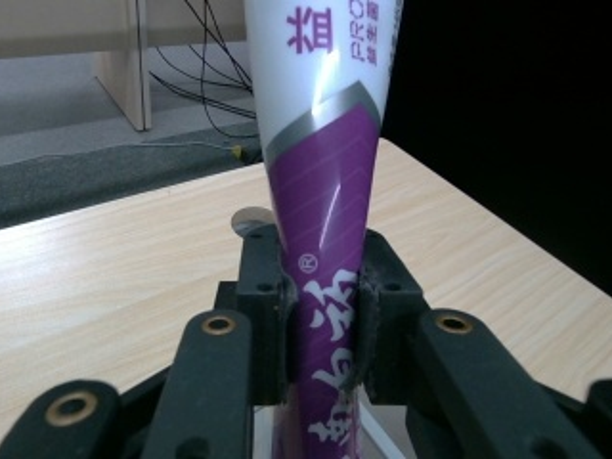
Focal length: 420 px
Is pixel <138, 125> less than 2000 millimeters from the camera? Yep.
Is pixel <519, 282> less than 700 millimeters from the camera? Yep.
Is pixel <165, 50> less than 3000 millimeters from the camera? Yep.
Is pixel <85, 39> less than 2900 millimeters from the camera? Yep.
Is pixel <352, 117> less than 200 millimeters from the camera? Yep.
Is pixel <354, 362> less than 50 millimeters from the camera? Nope.
